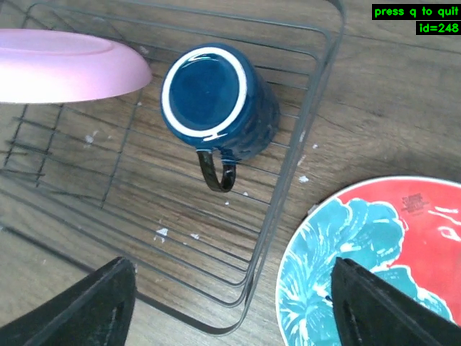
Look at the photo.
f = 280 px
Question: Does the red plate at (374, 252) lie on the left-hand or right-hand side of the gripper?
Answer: Right

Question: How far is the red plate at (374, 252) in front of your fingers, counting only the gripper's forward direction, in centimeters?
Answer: Roughly 12.6 cm

